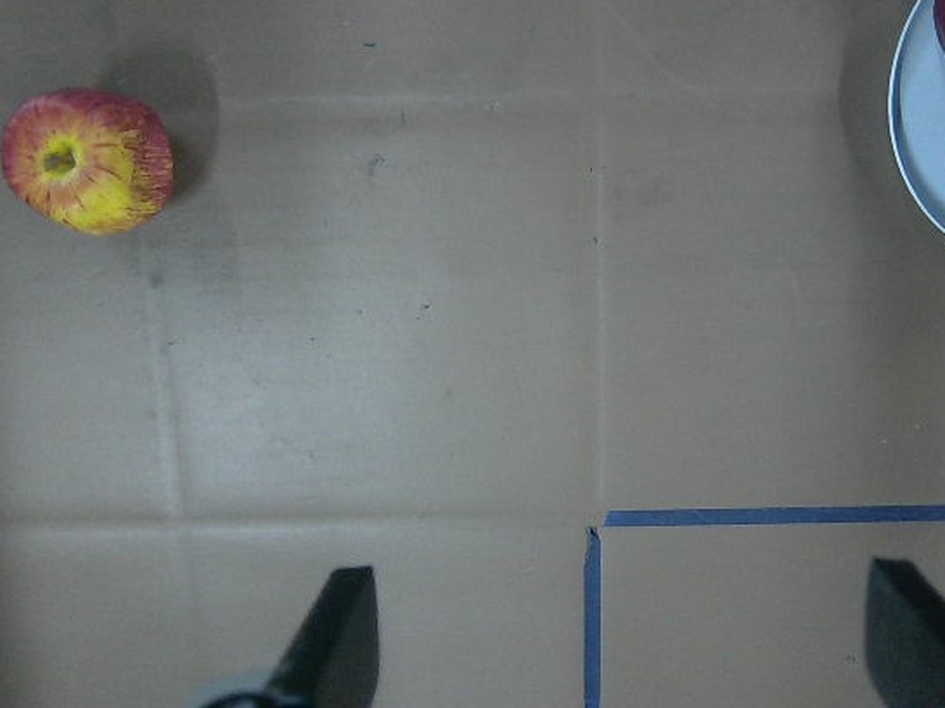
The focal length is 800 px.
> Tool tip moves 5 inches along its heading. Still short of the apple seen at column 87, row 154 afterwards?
yes
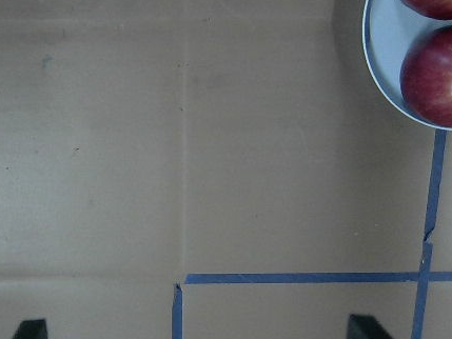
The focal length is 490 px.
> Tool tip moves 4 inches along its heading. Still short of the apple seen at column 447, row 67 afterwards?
yes
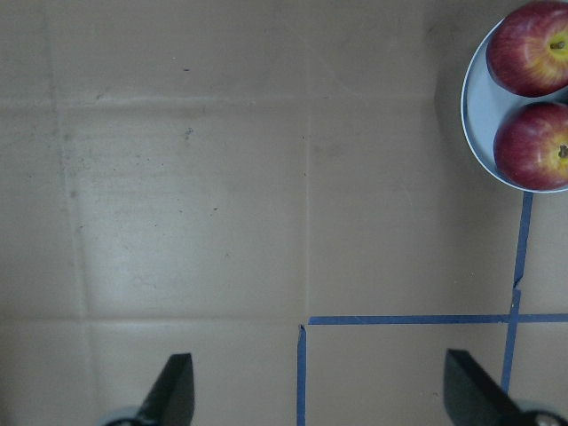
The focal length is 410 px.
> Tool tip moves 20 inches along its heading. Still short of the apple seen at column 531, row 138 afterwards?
no
